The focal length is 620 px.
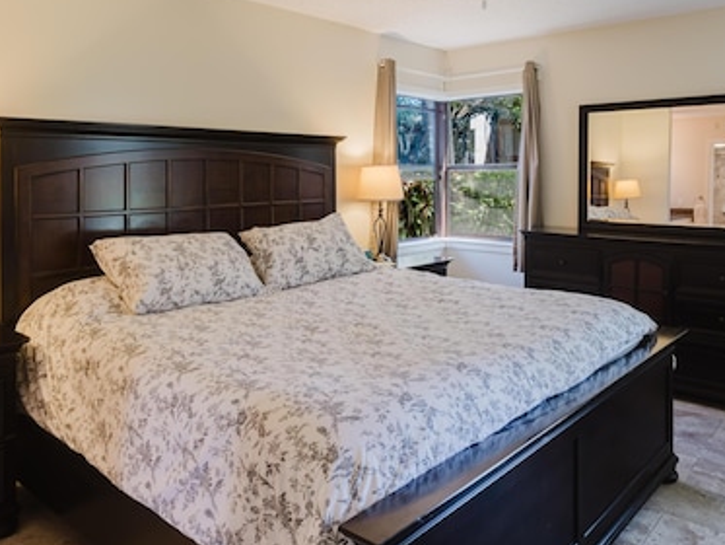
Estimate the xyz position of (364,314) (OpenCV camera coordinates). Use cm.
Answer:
(1, 18, 280)

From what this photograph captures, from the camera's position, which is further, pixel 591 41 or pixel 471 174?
pixel 471 174

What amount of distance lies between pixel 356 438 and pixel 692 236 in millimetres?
3609

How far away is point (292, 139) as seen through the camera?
162 inches

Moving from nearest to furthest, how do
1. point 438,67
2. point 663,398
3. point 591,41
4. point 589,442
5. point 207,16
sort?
1. point 589,442
2. point 663,398
3. point 207,16
4. point 591,41
5. point 438,67

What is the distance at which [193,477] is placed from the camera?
5.85 feet

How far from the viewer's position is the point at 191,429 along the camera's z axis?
1.82m

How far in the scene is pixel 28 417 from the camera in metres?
2.77

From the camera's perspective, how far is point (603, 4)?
3.93 meters

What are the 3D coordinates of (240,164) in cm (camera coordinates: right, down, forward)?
(-76, -68, 385)

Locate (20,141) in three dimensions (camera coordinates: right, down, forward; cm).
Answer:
(-162, -63, 299)

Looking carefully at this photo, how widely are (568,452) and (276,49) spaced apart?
324 centimetres

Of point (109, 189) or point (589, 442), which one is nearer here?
point (589, 442)

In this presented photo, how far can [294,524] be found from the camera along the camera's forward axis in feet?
4.90

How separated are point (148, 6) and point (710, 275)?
149 inches

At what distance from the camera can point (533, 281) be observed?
4.66 meters

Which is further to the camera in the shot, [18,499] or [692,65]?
[692,65]

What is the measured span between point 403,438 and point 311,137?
3001 mm

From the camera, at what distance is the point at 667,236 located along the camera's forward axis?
4300 millimetres

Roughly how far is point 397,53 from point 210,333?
341cm

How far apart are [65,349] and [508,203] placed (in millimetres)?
3868

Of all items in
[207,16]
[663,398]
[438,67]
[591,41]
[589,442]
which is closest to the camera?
[589,442]

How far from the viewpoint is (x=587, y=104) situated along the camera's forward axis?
183 inches
